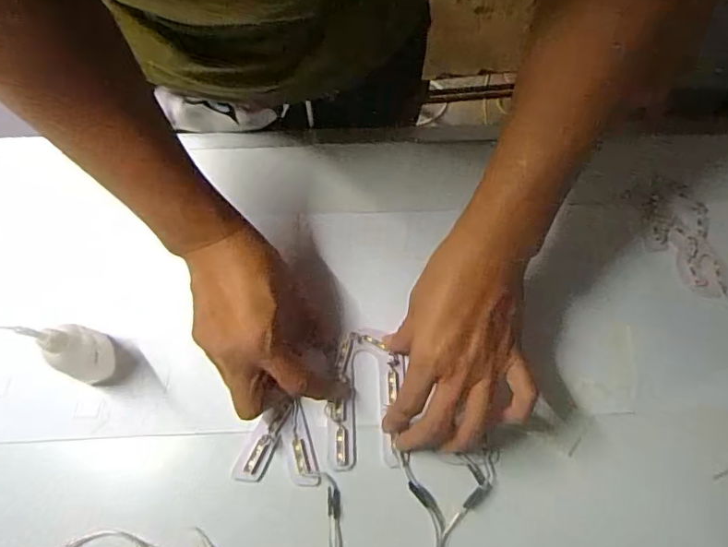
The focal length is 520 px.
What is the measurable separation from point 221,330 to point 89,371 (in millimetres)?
121

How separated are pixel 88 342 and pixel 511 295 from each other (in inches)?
12.69

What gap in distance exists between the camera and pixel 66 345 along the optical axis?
391 mm

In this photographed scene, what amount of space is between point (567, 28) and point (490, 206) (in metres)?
0.123

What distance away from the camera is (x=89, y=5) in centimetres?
31.7

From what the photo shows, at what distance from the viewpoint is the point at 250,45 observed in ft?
1.382

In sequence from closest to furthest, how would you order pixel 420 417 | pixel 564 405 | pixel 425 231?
1. pixel 420 417
2. pixel 564 405
3. pixel 425 231

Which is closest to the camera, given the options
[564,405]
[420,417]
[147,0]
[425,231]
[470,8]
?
[147,0]

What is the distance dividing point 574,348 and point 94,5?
44.8cm

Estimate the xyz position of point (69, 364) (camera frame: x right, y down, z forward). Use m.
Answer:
(-0.217, 0.066, 0.396)

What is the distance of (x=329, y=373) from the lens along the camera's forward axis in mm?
442

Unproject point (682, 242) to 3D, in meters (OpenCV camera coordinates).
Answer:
(0.299, -0.030, 0.474)

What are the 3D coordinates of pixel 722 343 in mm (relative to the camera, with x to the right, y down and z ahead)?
(315, 61, 449)

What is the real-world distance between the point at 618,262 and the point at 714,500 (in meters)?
0.204

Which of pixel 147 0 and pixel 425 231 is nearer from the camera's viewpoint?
pixel 147 0

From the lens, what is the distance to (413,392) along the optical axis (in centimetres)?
37.6

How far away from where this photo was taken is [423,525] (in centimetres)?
40.5

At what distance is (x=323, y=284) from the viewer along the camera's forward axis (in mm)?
466

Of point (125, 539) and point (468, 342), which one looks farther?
point (125, 539)

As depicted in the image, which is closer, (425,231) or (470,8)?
(425,231)

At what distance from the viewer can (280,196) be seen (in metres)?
0.518

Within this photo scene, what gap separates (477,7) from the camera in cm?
89.9

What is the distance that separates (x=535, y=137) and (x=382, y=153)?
8.88 inches
